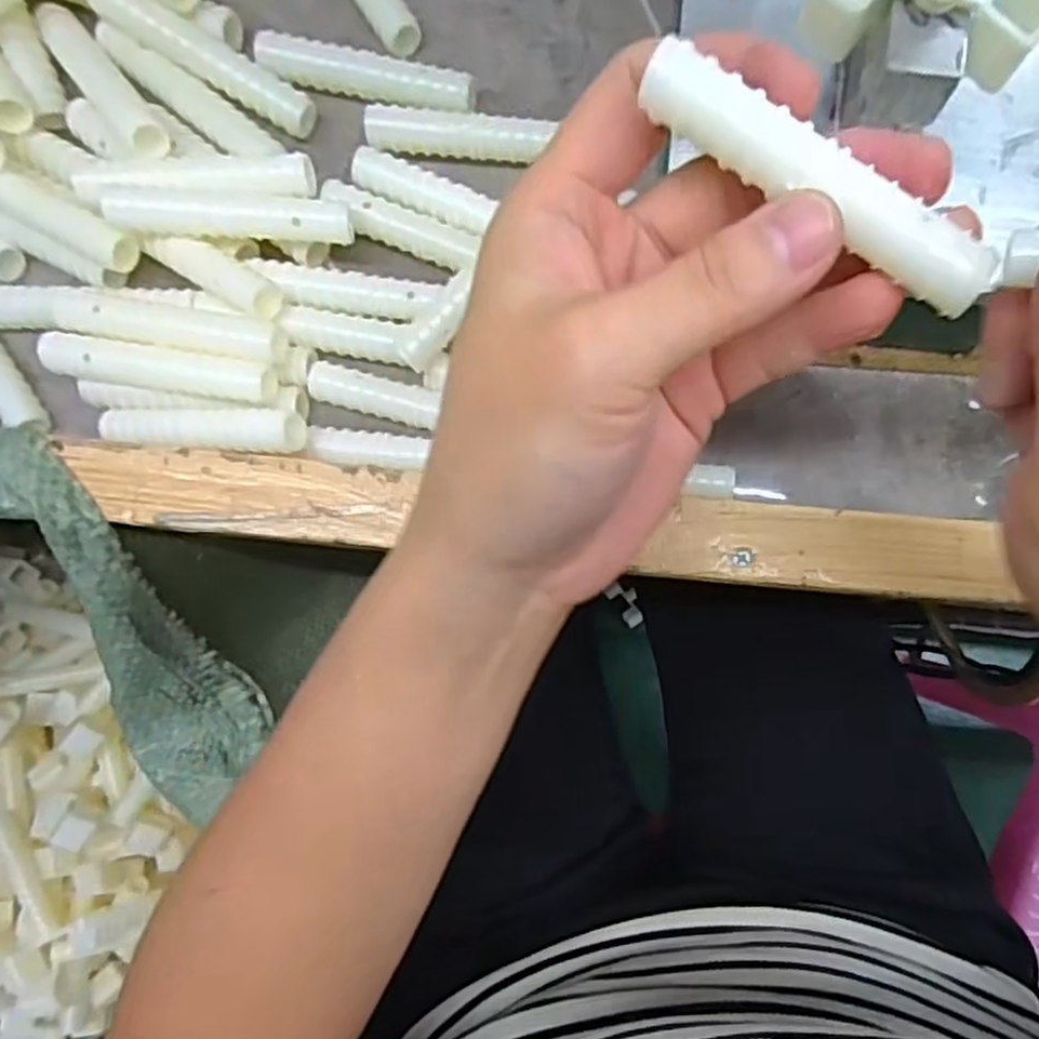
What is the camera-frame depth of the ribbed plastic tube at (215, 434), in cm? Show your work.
Opposite edges: (98, 423), (308, 432)
Physical span parallel to the image plane ≈ 7.4 cm
Apparent span = √((308 - 98)² + (432 - 423)²) = 210 px
Focal length ≈ 760 px
Distance = focal length · physical span / apparent span = 760 · 7.4 / 210 = 26.8 cm
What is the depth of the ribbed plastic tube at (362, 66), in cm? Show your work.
Opposite edges: (253, 53), (473, 98)
Physical span parallel to the image plane ≈ 8.3 cm
Apparent span = √((473 - 253)² + (98 - 53)²) = 225 px
Distance = focal length · physical span / apparent span = 760 · 8.3 / 225 = 28.0 cm
